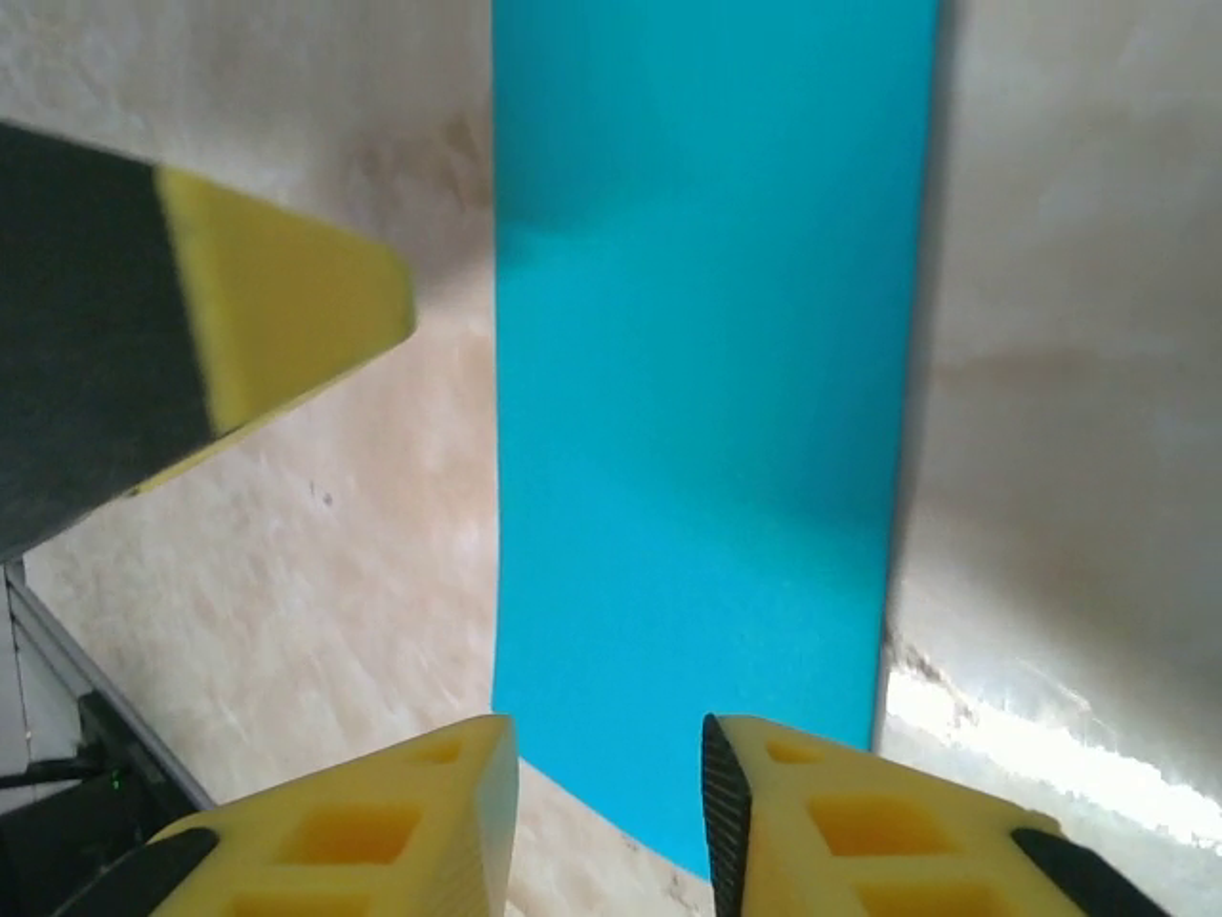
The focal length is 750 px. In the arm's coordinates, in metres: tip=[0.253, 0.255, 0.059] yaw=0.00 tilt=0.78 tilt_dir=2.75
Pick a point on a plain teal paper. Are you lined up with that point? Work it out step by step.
Plain teal paper: pixel (711, 163)
Going straight down, the gripper lands at: (815, 630)
Gap right in the image: about -0.024 m
Gap up in the image: about 0.080 m
Image right, in the arm's axes = (cos(yaw), sin(yaw)) = (cos(0.00), sin(0.00)) = (1.000, 0.000)
Image up, in the arm's axes = (-sin(yaw), cos(yaw)) = (0.000, 1.000)
Move = gap right * image right + gap up * image up = -0.024 * (1.000, 0.000) + 0.080 * (0.000, 1.000) = (-0.024, 0.080) m
Goal = tip + move = (0.253, 0.255) + (-0.024, 0.080) = (0.229, 0.335) m
Length of the move = sqrt((-0.024)^2 + 0.080^2) = 0.084 m
Lined up (within 0.02 m)? 0.084 >= 0.02, so no
